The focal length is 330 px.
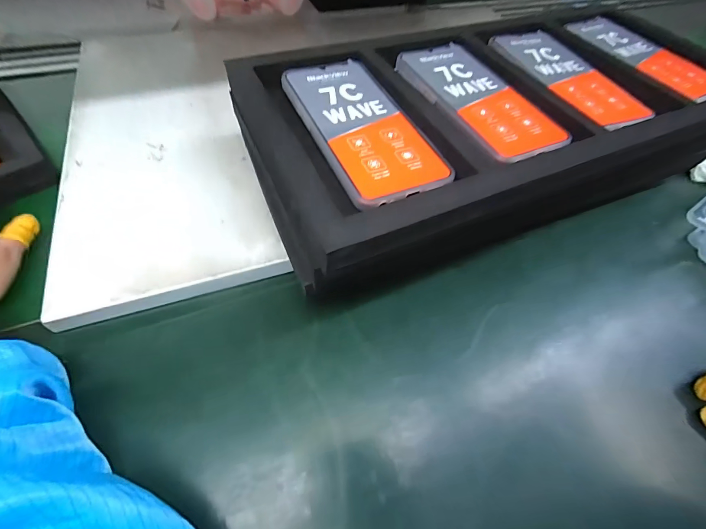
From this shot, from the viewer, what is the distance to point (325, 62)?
0.987 ft

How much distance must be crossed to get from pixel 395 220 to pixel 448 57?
228mm

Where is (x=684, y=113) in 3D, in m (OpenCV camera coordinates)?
(0.278, -0.127, 0.279)

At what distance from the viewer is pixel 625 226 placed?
377 mm

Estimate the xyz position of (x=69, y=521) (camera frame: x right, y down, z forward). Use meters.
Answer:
(-0.130, 0.118, 0.152)

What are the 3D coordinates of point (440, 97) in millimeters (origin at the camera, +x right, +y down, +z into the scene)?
(77, -146, 290)

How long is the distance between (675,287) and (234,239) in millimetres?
433

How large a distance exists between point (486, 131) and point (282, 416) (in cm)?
27.0

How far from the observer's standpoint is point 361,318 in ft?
0.940

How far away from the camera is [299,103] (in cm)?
26.8

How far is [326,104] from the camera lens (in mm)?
268

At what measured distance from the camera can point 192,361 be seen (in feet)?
0.858

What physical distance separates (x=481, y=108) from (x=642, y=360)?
0.257 m

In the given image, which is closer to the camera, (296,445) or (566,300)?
(296,445)

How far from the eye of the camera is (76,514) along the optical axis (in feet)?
0.498

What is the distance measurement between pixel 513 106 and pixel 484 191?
0.127 meters

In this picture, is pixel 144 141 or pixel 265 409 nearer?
pixel 265 409

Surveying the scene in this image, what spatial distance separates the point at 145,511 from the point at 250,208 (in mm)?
234

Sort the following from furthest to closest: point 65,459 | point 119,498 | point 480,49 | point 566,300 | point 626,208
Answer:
point 626,208 → point 480,49 → point 566,300 → point 65,459 → point 119,498

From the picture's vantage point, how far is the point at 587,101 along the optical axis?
297mm

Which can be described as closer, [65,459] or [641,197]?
[65,459]

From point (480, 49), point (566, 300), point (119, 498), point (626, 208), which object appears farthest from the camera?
point (626, 208)

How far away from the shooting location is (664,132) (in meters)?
0.259
